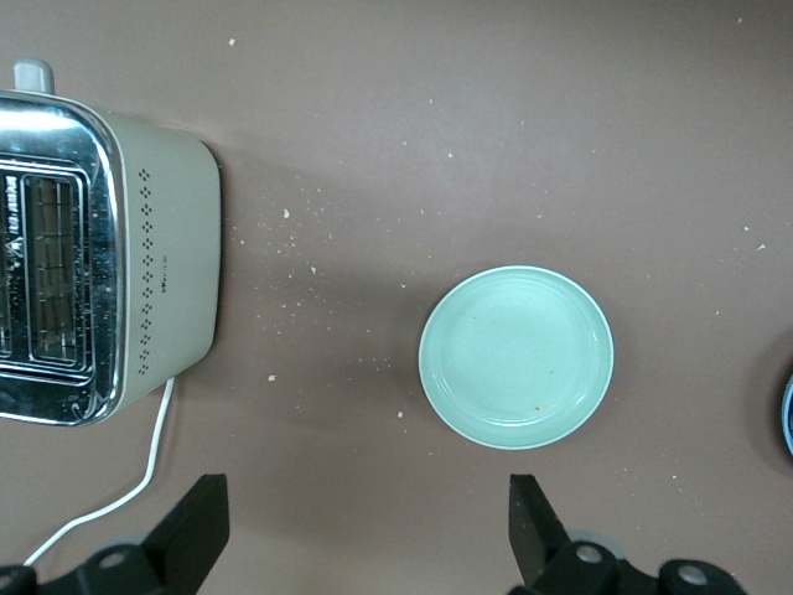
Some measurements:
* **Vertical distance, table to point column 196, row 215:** 6.7 cm.
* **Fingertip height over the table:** 36.0 cm.
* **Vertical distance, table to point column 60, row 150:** 18.4 cm.
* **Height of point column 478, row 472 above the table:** 0.0 cm.
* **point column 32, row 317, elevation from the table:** 17.8 cm.
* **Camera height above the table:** 50.7 cm.
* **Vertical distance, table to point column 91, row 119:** 17.8 cm.
